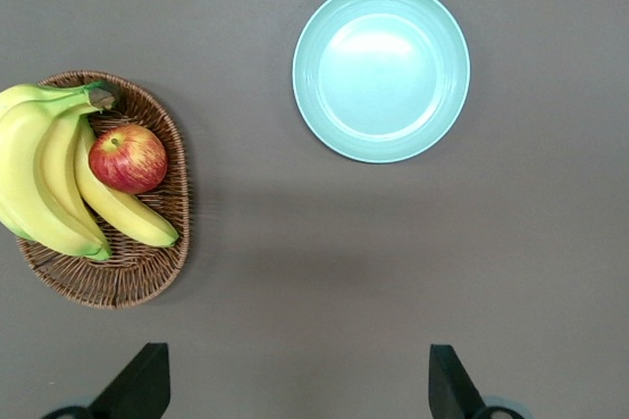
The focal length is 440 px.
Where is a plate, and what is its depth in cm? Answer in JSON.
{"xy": [382, 70], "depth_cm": 50.5}
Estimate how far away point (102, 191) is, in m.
0.478
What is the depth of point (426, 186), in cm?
53.7
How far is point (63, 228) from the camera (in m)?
0.444
